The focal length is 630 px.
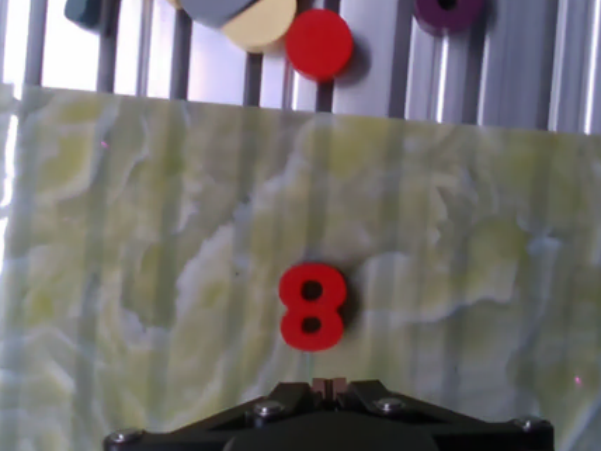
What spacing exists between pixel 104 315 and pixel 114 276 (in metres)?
0.021

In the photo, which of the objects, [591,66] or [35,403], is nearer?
[591,66]

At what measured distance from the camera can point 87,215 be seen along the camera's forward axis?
34.0cm

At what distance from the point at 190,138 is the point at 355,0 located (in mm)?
113

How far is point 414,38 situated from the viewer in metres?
0.329

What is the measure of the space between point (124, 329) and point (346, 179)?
0.140 m

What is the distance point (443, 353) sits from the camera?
0.328 metres

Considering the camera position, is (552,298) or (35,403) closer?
(552,298)

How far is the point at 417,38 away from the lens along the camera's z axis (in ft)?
1.078

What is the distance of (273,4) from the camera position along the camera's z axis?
1.041 feet

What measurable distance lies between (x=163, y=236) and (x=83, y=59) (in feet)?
0.335

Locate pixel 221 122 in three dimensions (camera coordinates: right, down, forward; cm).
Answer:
(-4.1, -5.4, 33.4)

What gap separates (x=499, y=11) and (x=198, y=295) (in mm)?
216

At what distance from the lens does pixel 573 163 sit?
1.052ft

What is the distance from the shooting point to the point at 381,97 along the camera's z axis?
1.083 ft

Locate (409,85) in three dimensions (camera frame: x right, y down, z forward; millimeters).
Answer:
(57, -74, 329)

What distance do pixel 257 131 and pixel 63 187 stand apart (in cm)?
10.5

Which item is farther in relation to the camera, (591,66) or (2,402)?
(2,402)

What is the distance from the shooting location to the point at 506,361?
1.069 ft

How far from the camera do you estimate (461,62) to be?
0.327 metres

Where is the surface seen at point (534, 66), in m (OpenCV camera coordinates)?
(0.122, -0.083, 0.324)
